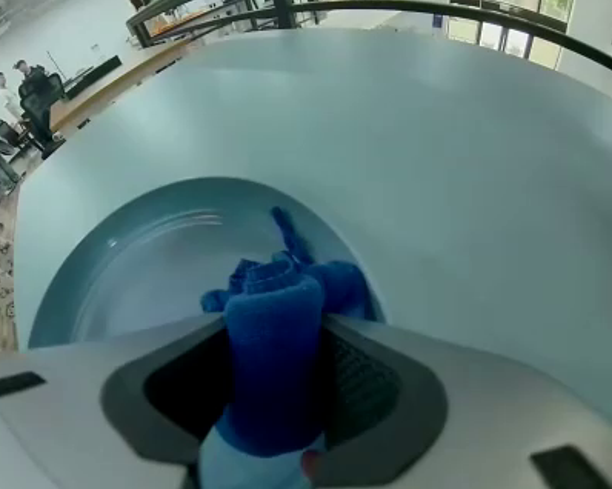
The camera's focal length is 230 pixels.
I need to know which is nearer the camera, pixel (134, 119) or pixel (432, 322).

pixel (432, 322)

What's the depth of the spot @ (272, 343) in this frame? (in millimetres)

87

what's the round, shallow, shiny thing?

a plate

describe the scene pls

A gripper is holding a soft blue fabric-like item over a round plate on a pale table. A dark rail runs along the far edge of the table. Behind it is a bright room with a desk, a dark office chair and people at the left.

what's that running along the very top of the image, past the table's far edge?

It's a dark curved railing.

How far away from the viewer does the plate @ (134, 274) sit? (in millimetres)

158

